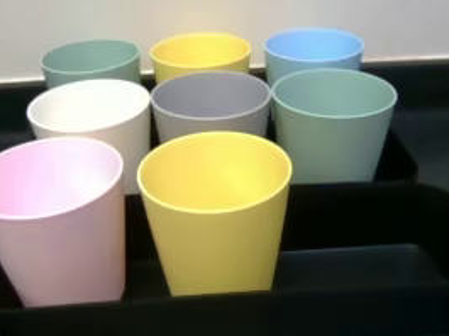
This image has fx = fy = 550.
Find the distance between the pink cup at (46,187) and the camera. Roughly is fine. about 30 cm
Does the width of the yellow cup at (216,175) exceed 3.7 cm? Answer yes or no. yes
